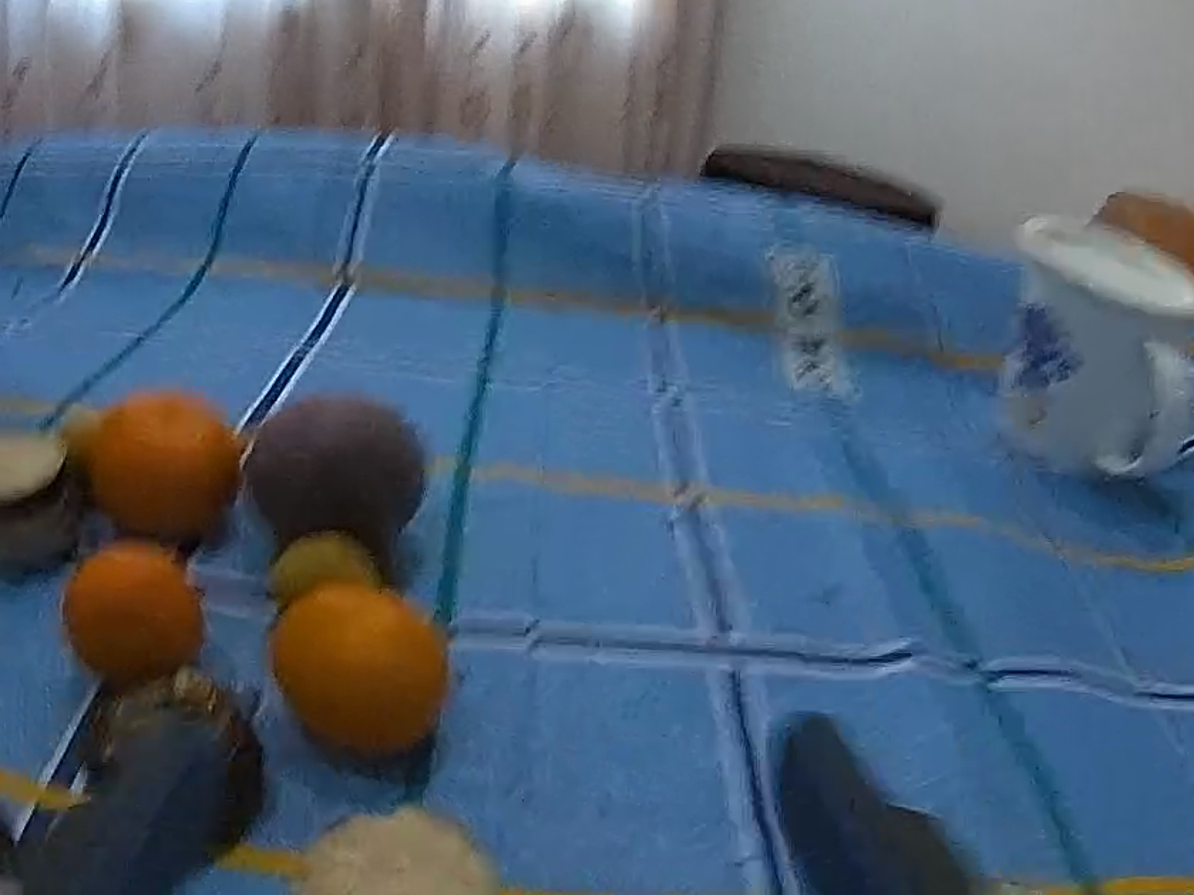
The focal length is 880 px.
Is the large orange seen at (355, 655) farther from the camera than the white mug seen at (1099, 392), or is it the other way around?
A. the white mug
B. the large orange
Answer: A
